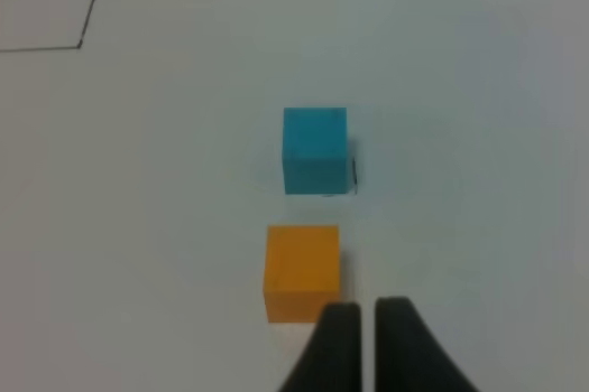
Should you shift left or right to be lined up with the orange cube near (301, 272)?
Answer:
left
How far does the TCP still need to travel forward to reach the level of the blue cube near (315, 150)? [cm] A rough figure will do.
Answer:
approx. 29 cm
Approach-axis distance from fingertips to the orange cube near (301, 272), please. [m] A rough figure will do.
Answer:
approx. 0.22 m
